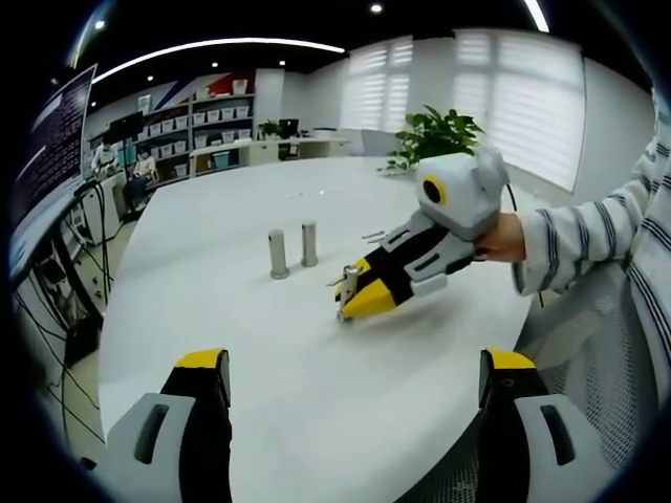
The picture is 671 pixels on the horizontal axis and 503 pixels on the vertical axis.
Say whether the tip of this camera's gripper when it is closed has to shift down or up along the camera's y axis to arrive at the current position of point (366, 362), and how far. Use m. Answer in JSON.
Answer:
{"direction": "down", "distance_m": 0.041}

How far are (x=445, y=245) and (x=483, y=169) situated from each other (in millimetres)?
78

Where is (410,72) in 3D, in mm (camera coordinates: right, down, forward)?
(854, -2620, 2262)

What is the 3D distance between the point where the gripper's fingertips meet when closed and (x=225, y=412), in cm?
7.5

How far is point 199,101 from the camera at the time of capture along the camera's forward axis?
298.5cm

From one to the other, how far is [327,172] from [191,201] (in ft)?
1.760

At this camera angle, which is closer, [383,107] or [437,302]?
[437,302]

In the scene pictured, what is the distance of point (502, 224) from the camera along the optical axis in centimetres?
18.1

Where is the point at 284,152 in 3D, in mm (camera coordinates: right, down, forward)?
(-1203, -1921, 3635)

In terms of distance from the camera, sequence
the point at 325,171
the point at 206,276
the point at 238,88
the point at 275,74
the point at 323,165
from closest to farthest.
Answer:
the point at 206,276 < the point at 325,171 < the point at 323,165 < the point at 238,88 < the point at 275,74

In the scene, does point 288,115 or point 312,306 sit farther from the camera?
point 288,115

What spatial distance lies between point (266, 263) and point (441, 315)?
25.1 cm

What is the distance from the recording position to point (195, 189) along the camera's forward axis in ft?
2.098

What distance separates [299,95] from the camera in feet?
14.561

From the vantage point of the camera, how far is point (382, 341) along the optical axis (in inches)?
8.58

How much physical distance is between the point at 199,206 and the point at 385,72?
3599 mm

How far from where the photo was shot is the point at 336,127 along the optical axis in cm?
392.8

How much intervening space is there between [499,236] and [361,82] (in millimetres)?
4193

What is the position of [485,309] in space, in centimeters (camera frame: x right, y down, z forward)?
(18.8, 7.3, 26.1)

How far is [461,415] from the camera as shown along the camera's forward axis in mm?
144

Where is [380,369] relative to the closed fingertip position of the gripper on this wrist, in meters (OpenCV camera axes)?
(0.024, 0.047, 0.073)

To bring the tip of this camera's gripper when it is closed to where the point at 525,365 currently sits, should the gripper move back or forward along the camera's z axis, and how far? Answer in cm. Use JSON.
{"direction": "back", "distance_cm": 4.2}

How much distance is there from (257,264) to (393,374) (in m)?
0.237

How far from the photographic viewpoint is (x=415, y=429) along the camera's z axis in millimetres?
137

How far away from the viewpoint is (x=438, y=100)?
7.026 ft

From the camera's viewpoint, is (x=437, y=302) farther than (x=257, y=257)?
No

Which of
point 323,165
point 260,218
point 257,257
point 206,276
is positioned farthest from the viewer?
point 323,165
